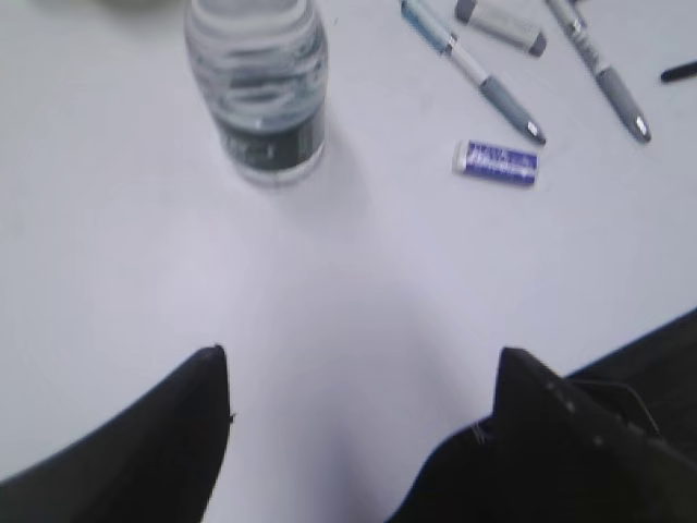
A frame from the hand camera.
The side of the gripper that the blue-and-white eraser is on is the right.
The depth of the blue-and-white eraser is 324 mm.
